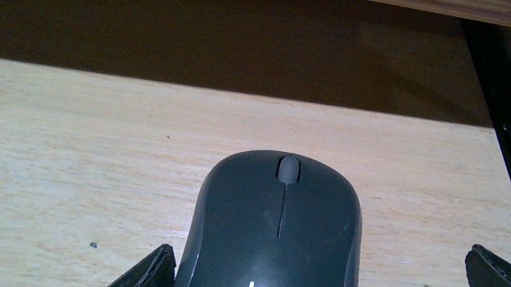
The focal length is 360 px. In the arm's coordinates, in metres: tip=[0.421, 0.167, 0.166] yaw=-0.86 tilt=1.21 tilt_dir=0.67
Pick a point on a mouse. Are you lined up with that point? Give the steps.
Mouse: at (270, 282)
Where the gripper would land if lowered vertically: (316, 259)
Offset right in the picture ≈ -0.013 m
Offset up in the picture ≈ -0.009 m
Picture right, in the arm's axes = (cos(yaw), sin(yaw)) = (cos(-0.86), sin(-0.86)) = (0.652, -0.758)
Picture up, in the arm's axes = (-sin(yaw), cos(yaw)) = (0.758, 0.652)
Move = offset right · picture right + offset up · picture up = -0.013 · (0.652, -0.758) + (-0.009) · (0.758, 0.652) = (-0.015, 0.004) m
Target = tip + move = (0.421, 0.167) + (-0.015, 0.004) = (0.406, 0.171) m
Length of the move = √((-0.015)² + 0.004²) = 0.016 m
Lined up (within 0.02 m)? 0.016 < 0.02, so yes
